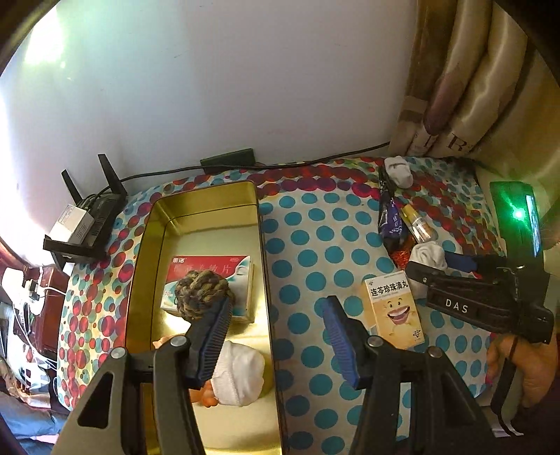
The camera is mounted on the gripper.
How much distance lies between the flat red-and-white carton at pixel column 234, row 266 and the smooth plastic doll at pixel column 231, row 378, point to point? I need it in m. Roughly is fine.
Best guess: 0.12 m.
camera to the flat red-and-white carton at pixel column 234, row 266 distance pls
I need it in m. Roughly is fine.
Its depth is about 0.23 m.
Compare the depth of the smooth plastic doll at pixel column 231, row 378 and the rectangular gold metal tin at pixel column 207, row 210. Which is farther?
That's the rectangular gold metal tin.
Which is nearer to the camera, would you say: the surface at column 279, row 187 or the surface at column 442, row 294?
The surface at column 442, row 294, by the look of it.
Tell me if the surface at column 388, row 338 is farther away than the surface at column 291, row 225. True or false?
false
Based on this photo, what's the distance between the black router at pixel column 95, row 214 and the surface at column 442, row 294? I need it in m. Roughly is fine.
The distance is about 0.51 m.
